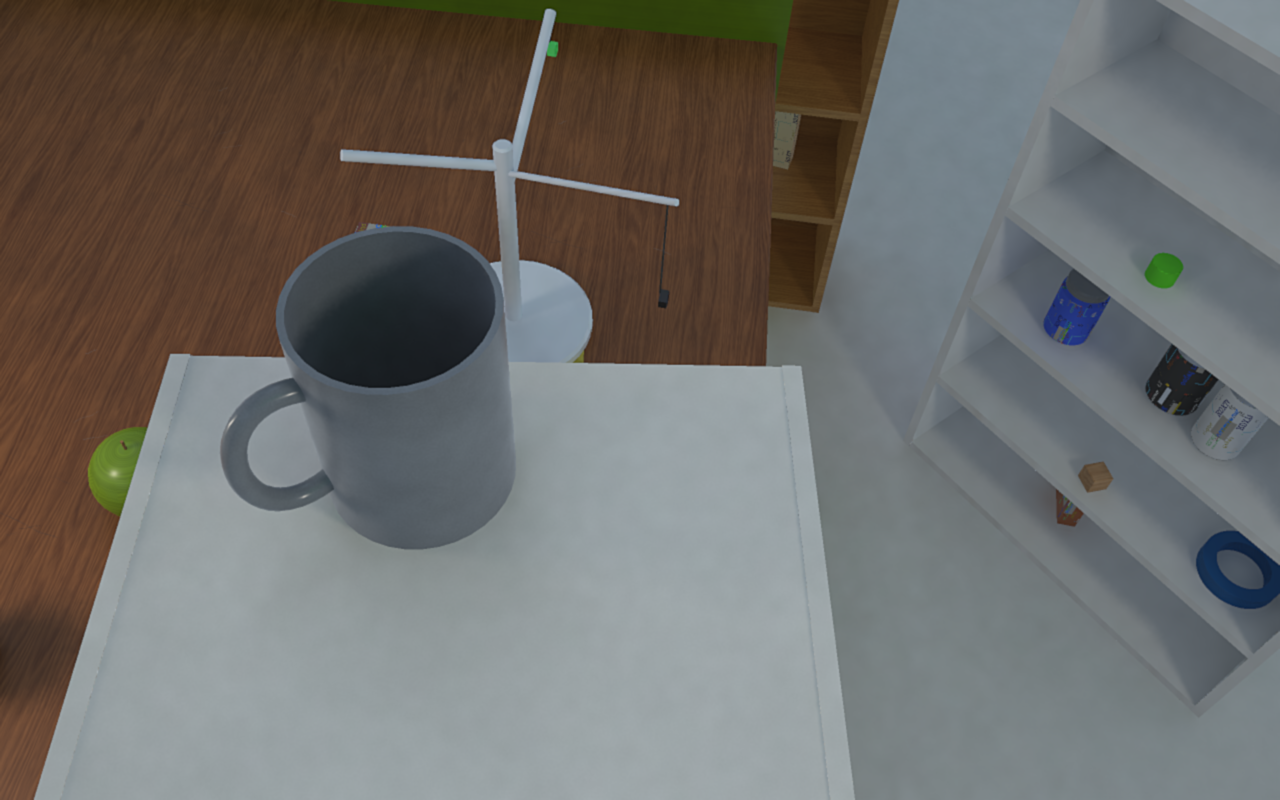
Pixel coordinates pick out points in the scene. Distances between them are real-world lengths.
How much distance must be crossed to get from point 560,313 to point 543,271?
5.8 cm

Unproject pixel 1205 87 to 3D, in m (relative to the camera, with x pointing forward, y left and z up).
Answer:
(1.405, -0.701, 0.388)

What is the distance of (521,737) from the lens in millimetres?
443

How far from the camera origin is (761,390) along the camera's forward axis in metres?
0.551

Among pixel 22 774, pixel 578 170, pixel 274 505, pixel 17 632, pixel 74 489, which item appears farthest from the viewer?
pixel 578 170

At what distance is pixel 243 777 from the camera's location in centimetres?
42.9

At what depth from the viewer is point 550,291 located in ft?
3.647

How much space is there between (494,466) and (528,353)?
0.594 meters

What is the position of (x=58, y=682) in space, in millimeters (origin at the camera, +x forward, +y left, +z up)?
(868, 445, -216)

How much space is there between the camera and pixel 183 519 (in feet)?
1.622

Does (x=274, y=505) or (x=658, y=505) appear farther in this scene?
(x=658, y=505)

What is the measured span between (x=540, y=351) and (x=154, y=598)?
24.31 inches

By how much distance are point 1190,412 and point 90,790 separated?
4.889 feet

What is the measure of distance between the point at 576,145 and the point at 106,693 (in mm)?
922

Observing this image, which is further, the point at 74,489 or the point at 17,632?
the point at 74,489

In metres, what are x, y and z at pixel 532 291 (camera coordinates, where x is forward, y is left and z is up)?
(1.111, 0.105, 0.106)

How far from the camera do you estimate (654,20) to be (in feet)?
4.546

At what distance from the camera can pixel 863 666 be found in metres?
1.731

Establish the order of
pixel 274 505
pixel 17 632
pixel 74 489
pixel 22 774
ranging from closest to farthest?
pixel 274 505, pixel 22 774, pixel 17 632, pixel 74 489

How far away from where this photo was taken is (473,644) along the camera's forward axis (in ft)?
1.527

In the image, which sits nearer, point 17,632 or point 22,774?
point 22,774

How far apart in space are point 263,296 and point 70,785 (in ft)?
2.447

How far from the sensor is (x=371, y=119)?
1276 millimetres
